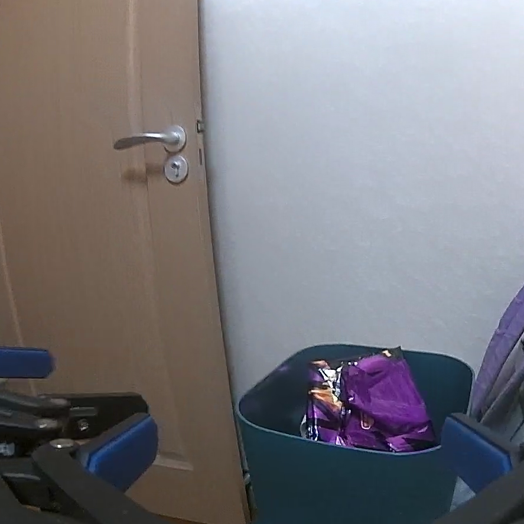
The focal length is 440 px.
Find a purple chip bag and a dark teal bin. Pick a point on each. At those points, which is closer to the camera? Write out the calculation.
Purple chip bag: pixel (365, 402), depth ≈ 46.7 cm
Dark teal bin: pixel (312, 490), depth ≈ 37.4 cm
Comparison: 37.4 < 46.7
Closer to the camera: dark teal bin
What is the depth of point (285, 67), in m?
0.780
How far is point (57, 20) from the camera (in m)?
0.763
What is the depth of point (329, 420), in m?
0.501
